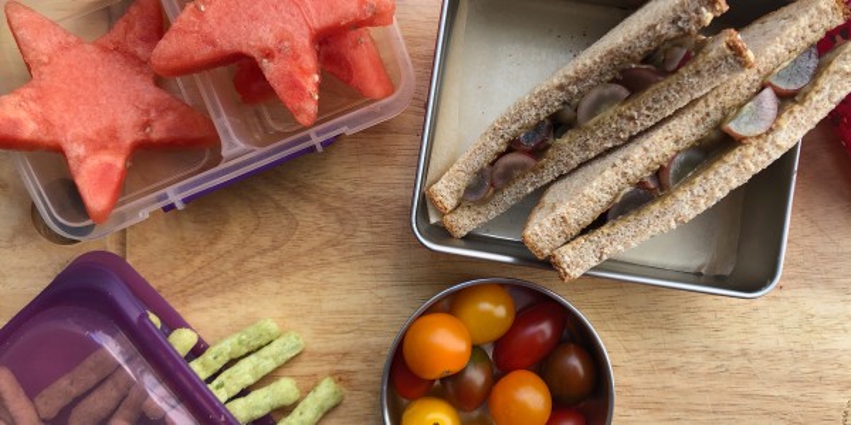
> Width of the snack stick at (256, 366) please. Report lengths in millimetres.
9
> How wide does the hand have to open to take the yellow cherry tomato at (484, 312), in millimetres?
23
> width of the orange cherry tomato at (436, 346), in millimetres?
26
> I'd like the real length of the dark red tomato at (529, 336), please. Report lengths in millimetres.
34
